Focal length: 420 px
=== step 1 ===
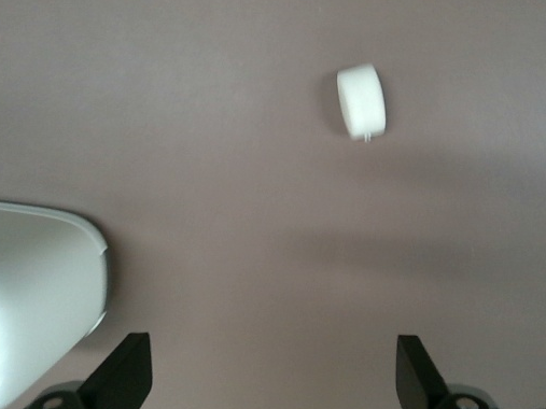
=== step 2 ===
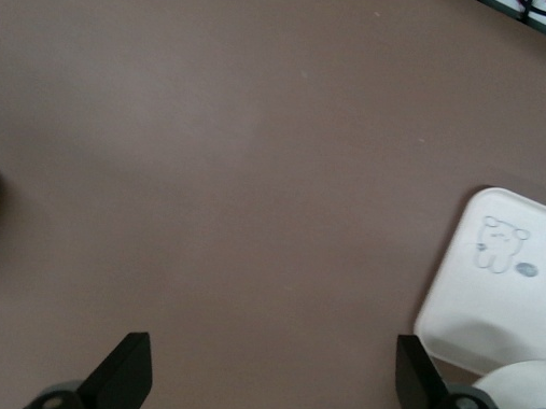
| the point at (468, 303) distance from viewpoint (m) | 0.50 |
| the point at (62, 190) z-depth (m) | 0.52 |
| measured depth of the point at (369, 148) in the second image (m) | 0.49 |
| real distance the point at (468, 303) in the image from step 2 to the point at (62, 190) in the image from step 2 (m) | 0.51 |
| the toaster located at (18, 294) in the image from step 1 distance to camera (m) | 0.31 |
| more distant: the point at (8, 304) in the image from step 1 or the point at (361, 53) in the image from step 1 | point at (361, 53) in the image from step 1 |
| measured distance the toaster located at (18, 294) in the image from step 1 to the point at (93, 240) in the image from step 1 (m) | 0.12 |
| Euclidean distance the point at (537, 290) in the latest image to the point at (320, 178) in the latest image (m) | 0.30 |
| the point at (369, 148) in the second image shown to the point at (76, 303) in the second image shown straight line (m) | 0.41 |
